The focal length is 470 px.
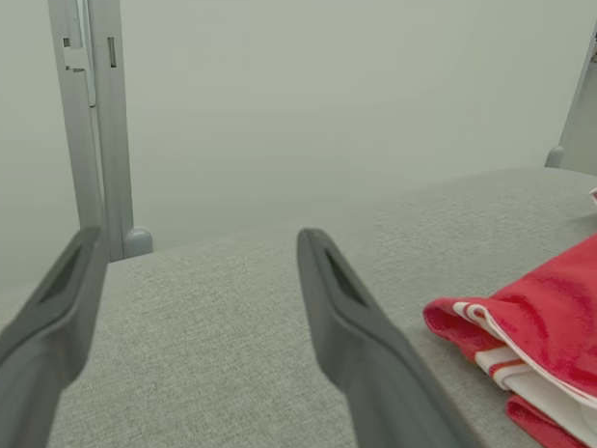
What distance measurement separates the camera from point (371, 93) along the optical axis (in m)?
0.794

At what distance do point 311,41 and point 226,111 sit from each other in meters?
0.159

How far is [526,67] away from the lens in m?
0.987

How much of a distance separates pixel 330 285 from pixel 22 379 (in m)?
0.058

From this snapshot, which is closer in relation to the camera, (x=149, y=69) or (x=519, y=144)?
(x=149, y=69)

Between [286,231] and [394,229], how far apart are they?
91 millimetres

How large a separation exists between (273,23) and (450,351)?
0.507 m

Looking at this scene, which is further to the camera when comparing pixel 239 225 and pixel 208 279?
pixel 239 225

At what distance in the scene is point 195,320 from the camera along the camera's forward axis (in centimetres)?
28.0

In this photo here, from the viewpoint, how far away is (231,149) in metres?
0.684

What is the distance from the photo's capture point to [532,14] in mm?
933

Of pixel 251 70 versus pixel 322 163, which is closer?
pixel 251 70

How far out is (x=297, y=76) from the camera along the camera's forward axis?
69.7cm

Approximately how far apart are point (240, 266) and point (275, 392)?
0.127 metres

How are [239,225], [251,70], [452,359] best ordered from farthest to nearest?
[239,225] > [251,70] > [452,359]

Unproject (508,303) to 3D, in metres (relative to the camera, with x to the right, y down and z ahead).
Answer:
(0.102, 0.039, 0.262)

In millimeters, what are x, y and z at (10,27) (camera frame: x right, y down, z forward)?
(-307, -215, 451)

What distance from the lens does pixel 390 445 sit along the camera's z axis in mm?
74

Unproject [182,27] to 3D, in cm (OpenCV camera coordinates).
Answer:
(-14.1, -24.6, 56.7)

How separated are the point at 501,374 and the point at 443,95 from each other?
2.382 ft

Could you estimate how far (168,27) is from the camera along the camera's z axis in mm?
557

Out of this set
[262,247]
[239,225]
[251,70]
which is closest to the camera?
[262,247]

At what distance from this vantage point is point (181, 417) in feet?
0.698
